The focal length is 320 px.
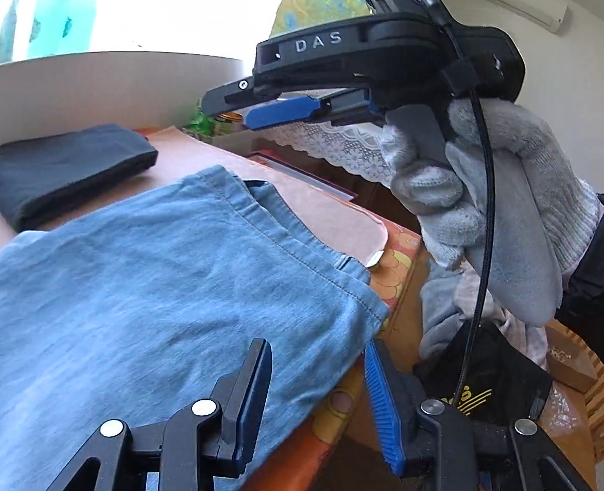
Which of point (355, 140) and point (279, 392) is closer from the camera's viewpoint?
point (279, 392)

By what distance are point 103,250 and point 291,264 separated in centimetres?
16.8

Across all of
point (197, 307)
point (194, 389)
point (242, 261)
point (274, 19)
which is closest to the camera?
point (194, 389)

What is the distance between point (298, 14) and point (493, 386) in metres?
1.18

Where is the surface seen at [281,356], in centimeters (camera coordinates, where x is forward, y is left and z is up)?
(21.0, 1.5, -7.6)

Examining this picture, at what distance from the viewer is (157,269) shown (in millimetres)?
242

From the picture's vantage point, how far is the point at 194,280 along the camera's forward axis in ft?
0.81

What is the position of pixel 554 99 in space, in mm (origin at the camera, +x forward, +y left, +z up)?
(1411, -1589, 987)

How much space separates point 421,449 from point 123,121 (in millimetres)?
803

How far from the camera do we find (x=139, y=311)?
20.4cm

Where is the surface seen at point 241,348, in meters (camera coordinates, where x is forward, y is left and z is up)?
(0.206, 0.041, -0.069)

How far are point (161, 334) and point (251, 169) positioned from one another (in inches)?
17.42

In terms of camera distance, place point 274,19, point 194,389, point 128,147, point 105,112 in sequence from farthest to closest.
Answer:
point 274,19 → point 105,112 → point 128,147 → point 194,389

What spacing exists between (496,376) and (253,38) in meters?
1.09

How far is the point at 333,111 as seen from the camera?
0.17 meters

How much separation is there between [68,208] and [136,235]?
0.568ft

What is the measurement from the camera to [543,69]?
137.5cm

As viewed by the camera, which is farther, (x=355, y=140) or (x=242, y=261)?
(x=355, y=140)

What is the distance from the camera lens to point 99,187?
378 mm

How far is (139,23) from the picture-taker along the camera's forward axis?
1.08 m

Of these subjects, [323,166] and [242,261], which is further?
[323,166]

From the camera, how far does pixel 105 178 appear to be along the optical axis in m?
0.38

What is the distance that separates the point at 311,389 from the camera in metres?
0.20
